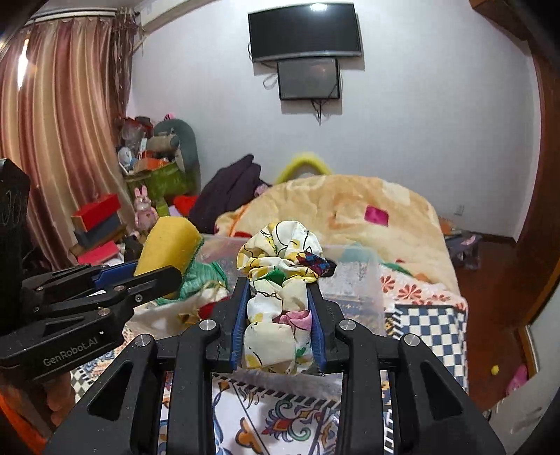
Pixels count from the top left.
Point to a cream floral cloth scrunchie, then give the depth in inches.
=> (280, 273), 4.4 inches
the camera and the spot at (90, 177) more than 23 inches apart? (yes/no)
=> Yes.
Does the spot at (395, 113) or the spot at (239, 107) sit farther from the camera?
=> The spot at (239, 107).
